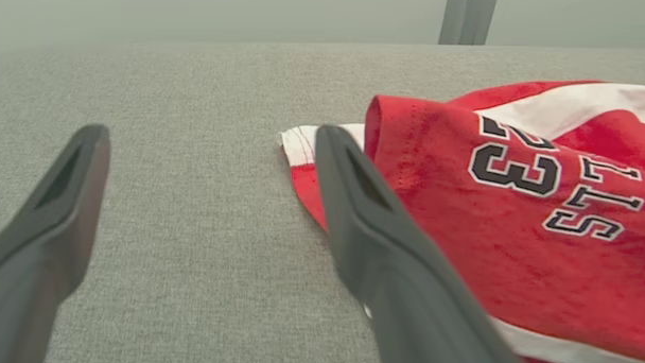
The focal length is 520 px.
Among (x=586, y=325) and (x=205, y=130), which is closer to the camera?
(x=586, y=325)

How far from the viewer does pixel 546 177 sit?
22.3cm

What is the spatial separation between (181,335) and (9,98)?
27.6cm

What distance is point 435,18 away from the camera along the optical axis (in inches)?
32.75

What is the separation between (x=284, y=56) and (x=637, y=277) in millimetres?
322

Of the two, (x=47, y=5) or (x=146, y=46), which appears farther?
(x=47, y=5)

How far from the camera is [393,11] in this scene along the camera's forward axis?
814 mm

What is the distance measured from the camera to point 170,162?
0.322 metres

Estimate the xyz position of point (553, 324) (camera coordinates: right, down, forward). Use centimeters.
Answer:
(8.6, 5.4, 23.3)

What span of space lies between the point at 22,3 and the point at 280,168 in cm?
63.7

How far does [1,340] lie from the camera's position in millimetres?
59

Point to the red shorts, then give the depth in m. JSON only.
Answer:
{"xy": [623, 246], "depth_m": 0.231}

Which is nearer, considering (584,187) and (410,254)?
(410,254)

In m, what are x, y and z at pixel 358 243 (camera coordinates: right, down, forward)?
(0.005, 0.010, 0.091)

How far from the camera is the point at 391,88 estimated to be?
429 mm

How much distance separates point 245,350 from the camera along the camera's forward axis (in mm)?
235

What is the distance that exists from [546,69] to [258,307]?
1.181ft

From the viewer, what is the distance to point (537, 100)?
363 mm
